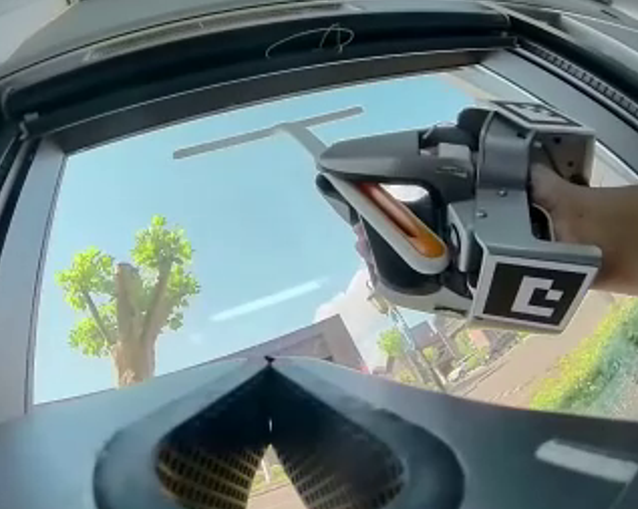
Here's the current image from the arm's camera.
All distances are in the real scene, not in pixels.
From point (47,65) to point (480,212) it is 36.4 centimetres.
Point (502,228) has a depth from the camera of 15.0 centimetres.
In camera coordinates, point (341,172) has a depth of 20.2 centimetres.
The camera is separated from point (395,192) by 20.4 centimetres.
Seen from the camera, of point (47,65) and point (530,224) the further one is point (47,65).
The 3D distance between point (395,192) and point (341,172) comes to 3.9 centimetres.
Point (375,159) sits 19.2 centimetres from the camera.
